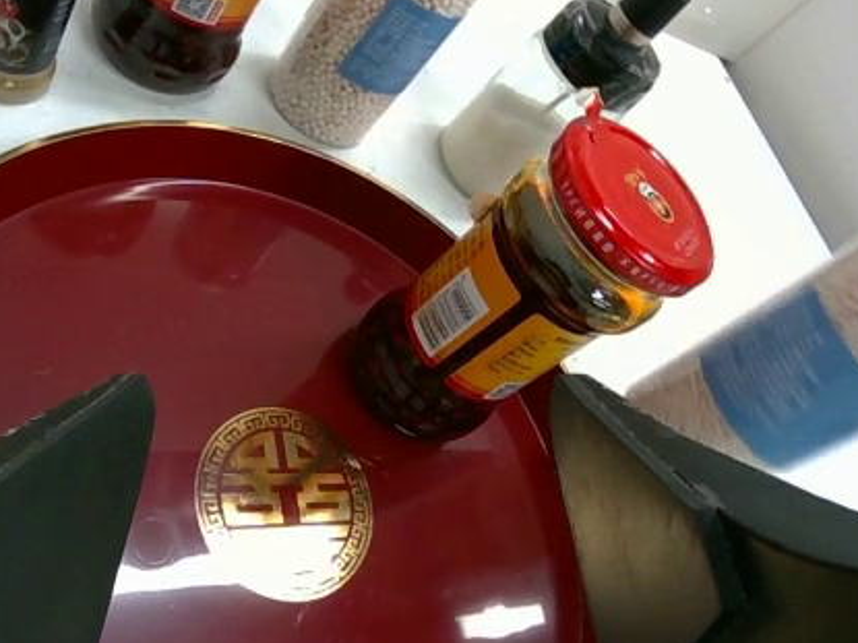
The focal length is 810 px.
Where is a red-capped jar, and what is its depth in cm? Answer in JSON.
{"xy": [598, 234], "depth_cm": 23.4}
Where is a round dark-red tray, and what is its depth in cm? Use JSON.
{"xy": [203, 259], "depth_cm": 32.0}
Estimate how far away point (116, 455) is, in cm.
13.2
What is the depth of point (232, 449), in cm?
28.4
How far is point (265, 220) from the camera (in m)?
0.348
